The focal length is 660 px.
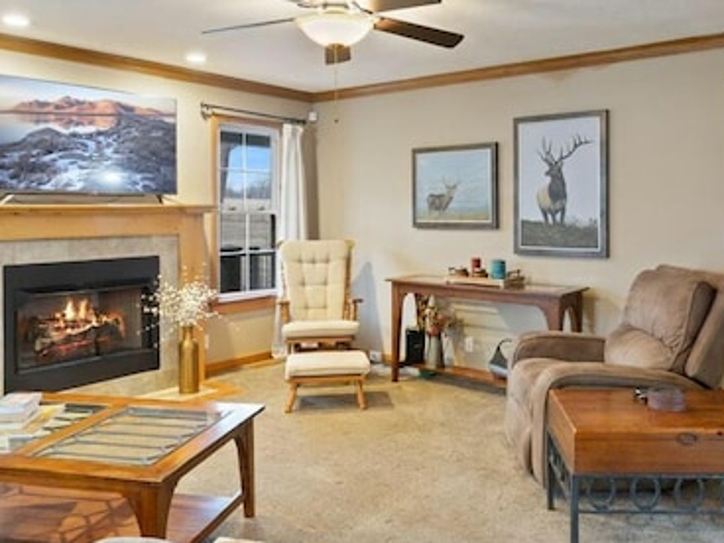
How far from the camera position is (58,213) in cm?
455

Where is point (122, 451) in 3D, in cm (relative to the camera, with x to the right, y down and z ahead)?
(-89, 67, 266)

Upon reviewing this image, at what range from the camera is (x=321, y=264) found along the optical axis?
5568 millimetres

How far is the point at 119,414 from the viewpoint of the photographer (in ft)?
10.3

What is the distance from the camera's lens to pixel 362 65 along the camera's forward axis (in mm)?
5056

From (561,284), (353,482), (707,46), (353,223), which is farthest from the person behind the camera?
(353,223)

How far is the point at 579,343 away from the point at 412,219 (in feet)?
7.39

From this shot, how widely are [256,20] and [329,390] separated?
2698 mm

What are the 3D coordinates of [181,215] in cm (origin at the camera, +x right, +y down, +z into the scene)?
(-136, -44, 521)

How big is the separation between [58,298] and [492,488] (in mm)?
3178

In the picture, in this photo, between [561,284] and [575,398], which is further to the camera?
[561,284]

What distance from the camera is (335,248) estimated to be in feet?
18.2

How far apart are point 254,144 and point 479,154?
2.06 meters

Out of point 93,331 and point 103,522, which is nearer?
point 103,522

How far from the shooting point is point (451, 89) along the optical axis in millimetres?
5397

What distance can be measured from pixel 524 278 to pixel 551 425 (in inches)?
87.1

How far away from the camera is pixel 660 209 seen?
432 centimetres

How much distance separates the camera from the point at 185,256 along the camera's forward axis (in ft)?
17.2

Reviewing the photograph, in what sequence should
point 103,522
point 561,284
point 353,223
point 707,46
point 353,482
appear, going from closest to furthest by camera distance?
1. point 103,522
2. point 353,482
3. point 707,46
4. point 561,284
5. point 353,223

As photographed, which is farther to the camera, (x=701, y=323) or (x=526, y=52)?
(x=526, y=52)

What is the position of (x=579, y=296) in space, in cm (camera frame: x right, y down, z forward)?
(155, 17, 462)

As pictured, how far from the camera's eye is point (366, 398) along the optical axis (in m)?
4.88

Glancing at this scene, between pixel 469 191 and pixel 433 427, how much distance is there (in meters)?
2.04
